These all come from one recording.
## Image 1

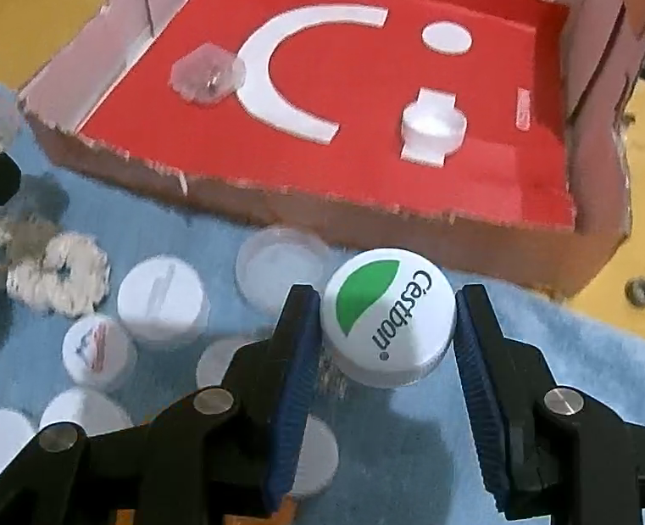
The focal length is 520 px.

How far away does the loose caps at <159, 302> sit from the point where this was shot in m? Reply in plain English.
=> Depth: 0.190 m.
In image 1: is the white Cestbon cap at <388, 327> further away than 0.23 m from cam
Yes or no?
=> no
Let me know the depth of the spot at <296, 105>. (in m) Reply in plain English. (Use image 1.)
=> 0.247 m from the camera.
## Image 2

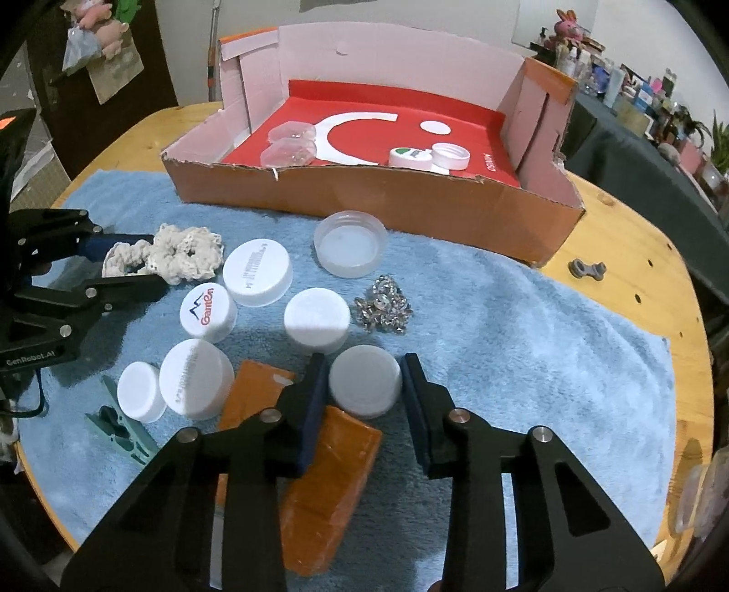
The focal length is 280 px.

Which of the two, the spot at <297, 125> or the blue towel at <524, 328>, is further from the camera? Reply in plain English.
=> The spot at <297, 125> is deeper.
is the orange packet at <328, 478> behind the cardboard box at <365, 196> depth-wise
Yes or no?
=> no
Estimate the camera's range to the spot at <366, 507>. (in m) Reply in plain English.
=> Its depth is about 0.090 m.
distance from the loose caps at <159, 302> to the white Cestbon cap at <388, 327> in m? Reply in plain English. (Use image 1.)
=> They're about 0.111 m apart.
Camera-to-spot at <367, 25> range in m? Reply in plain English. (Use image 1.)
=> Depth: 0.283 m.
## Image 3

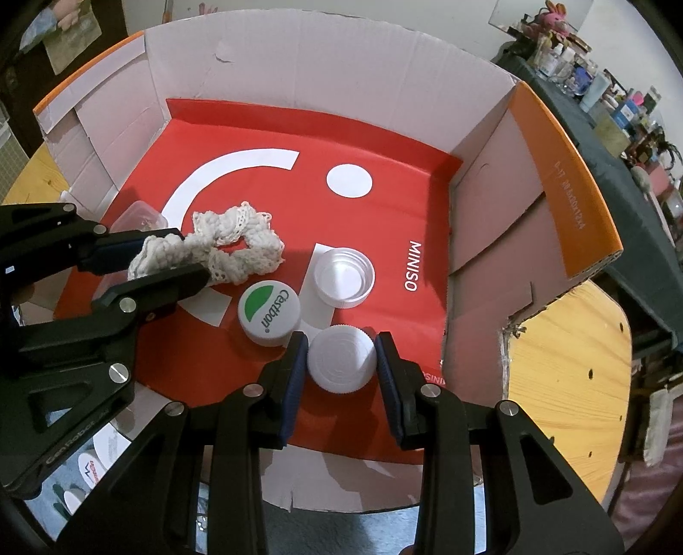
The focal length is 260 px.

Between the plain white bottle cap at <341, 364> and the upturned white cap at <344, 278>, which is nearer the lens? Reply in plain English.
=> The plain white bottle cap sits closer.
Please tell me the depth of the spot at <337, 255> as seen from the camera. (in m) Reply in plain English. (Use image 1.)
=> Depth: 0.199 m.
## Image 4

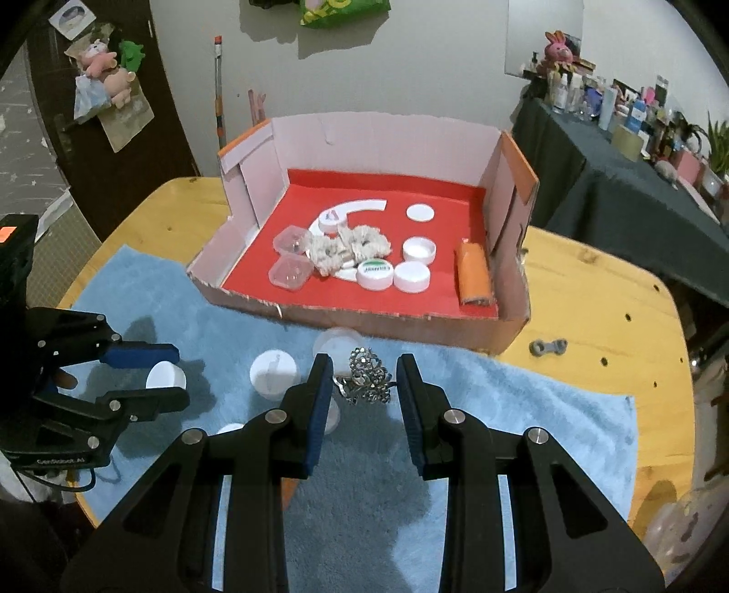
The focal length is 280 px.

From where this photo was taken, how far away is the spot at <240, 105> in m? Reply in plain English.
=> Somewhere near 1.072 m.
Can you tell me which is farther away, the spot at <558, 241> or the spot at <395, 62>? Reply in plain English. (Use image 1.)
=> The more distant is the spot at <395, 62>.
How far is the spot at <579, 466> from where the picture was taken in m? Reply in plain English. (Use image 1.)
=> I'd say 0.063 m.
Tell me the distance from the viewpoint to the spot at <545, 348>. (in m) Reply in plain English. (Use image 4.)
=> That's 0.196 m.
